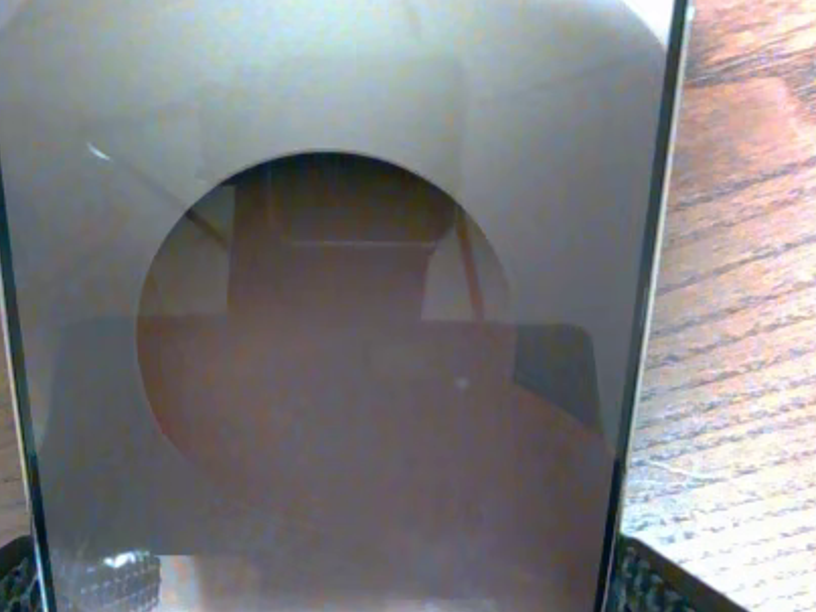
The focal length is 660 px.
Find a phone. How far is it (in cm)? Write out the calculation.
Position in the image: (327, 175)
Endpoints: (7, 343), (642, 343)
Apparent size = 642 - 7 = 635 px
Real size ≈ 8.5 cm
Depth = focal length × real size / apparent size = 660 × 8.5 / 635 = 8.8 cm
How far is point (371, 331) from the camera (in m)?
0.087
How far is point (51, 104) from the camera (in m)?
0.078
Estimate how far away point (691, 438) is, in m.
0.094
